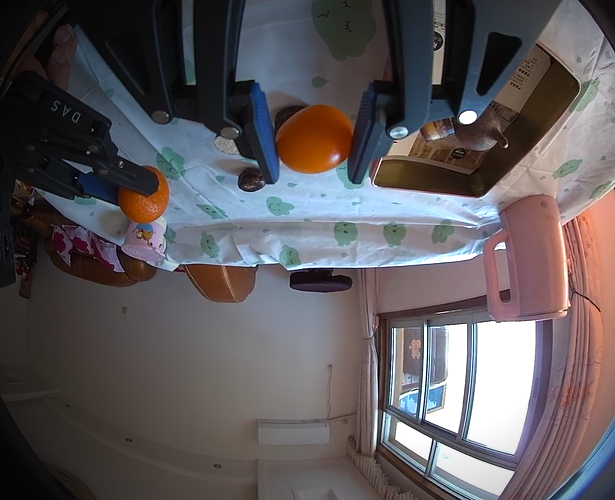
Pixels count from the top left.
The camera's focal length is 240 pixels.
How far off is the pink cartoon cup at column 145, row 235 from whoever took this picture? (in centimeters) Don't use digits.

Thirty-eight centimetres.

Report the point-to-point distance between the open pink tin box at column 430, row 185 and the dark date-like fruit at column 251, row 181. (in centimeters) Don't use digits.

Twenty-one centimetres.

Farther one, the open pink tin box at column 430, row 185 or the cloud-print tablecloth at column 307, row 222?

The cloud-print tablecloth.

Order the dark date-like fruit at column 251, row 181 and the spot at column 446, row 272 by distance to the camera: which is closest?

The dark date-like fruit at column 251, row 181.

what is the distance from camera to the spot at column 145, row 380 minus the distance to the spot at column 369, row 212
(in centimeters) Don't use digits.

One hundred forty-three centimetres.

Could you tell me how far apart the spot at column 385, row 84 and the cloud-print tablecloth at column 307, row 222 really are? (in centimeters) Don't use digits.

Thirty-seven centimetres.

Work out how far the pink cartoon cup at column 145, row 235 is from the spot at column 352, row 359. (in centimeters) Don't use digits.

Two hundred fifty-four centimetres.

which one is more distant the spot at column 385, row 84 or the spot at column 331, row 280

The spot at column 331, row 280.

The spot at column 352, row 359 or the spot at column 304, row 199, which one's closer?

The spot at column 304, row 199.

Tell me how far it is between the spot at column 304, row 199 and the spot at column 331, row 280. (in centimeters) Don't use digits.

One hundred seventy-eight centimetres.

